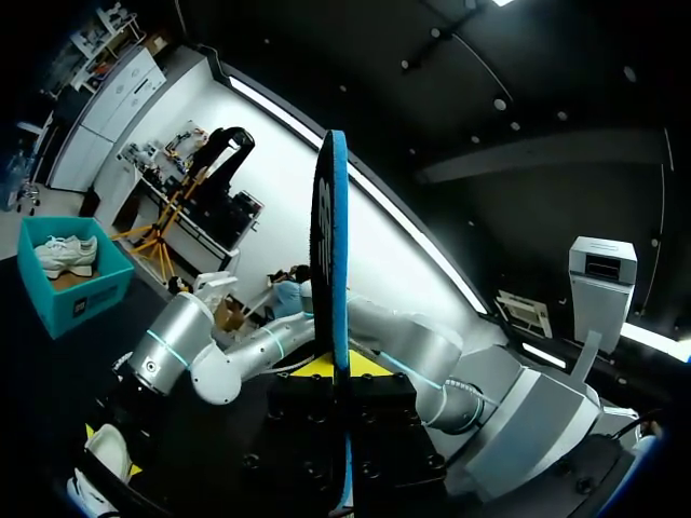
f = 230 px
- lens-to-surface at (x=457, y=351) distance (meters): 0.3
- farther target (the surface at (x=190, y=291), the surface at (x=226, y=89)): surface at (x=226, y=89)
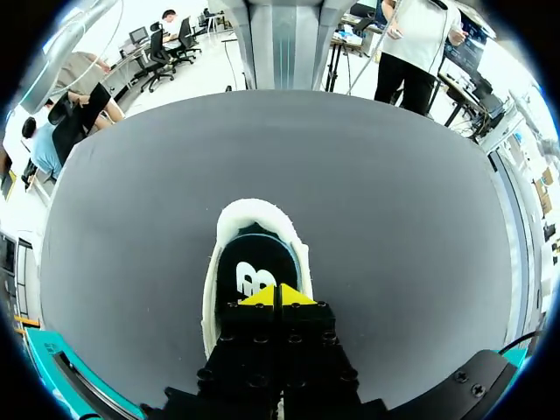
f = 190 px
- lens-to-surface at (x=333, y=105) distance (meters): 0.3
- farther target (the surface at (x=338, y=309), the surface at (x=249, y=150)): surface at (x=249, y=150)
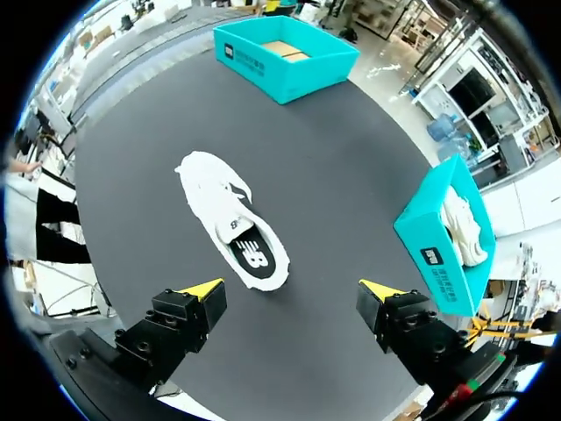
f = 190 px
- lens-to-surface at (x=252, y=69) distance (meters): 0.4
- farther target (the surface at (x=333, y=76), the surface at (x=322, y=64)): surface at (x=333, y=76)
